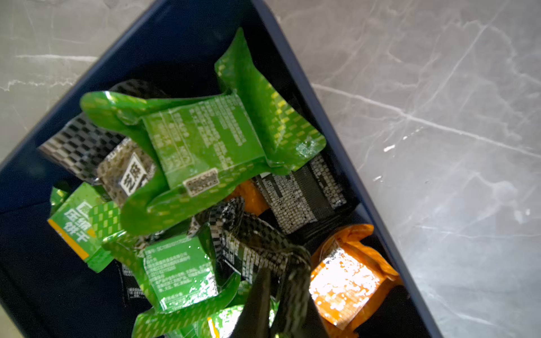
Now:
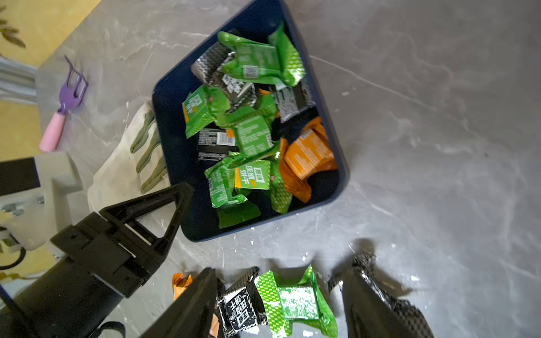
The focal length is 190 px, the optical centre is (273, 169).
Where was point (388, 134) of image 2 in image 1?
[475, 209]
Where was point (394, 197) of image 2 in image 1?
[492, 300]
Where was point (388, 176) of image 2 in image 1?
[479, 271]
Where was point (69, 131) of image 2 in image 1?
out of view
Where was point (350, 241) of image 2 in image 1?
out of view
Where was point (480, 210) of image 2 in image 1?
out of view
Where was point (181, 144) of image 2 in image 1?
[95, 299]
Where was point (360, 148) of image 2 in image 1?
[429, 235]
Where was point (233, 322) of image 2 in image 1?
out of view
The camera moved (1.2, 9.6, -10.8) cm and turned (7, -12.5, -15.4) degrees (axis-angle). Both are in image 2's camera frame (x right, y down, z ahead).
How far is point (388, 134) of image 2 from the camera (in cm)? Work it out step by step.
Same point in image 1: (475, 209)
Lens distortion: small
Corrected for the turn = (475, 209) rotated by (-7, 12.5, 15.4) degrees = (580, 335)
Parallax in y = 335 - 134 = 201 px
Pixels from centre = 335 - 169 = 166 px
Depth = (focal length * move down - pixels from centre * move ahead) / parallax = (190 * 9.6 - 166 * (-10.8)) / 201 = (1824 - (-1792.8)) / 201 = 3616.8 / 201 = 18.0 cm
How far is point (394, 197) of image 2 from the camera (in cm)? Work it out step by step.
Same point in image 1: (492, 300)
Lens distortion: small, but non-square pixels can throw off triangulation
Estimated depth: about 18.2 cm
